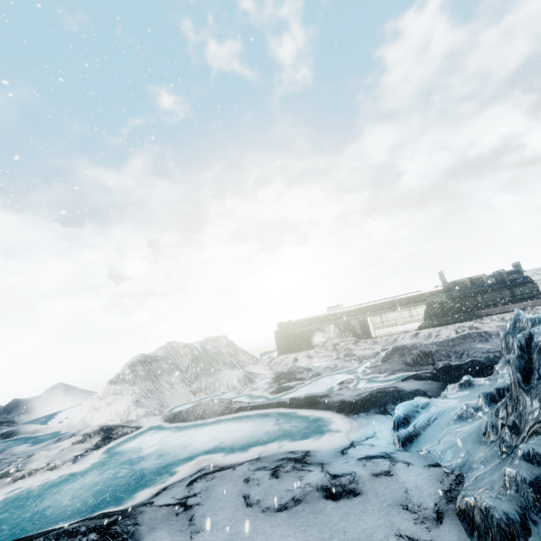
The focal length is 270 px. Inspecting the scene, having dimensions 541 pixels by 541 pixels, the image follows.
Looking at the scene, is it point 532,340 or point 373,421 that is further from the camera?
point 373,421

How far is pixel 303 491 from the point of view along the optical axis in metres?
7.13

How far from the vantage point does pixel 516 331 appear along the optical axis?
366 inches

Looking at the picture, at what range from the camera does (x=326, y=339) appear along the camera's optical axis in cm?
3859

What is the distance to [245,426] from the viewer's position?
1532 centimetres

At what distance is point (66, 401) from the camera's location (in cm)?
4219

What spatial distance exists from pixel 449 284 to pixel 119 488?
40704 mm

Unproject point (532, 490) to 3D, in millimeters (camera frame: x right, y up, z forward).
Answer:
(4222, -3542, 4352)

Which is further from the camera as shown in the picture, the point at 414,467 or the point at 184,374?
the point at 184,374

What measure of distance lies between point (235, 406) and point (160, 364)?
48.5ft

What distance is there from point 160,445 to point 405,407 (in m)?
13.3

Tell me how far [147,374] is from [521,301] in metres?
41.2

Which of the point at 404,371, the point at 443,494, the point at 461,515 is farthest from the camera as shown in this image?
the point at 404,371

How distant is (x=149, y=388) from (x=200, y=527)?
843 inches

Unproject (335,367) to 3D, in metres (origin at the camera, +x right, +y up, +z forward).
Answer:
(6.03, -9.03, 25.23)

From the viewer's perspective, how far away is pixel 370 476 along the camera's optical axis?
709 centimetres

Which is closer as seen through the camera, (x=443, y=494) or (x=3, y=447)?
(x=443, y=494)

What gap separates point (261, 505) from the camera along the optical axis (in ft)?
23.2

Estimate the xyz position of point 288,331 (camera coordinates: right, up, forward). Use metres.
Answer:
(2.77, -9.35, 41.25)

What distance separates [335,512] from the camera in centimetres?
626

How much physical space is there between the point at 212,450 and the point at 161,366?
1910 cm

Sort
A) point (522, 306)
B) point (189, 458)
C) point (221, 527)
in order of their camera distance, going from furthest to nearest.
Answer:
1. point (522, 306)
2. point (189, 458)
3. point (221, 527)

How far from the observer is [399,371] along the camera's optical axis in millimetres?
18875
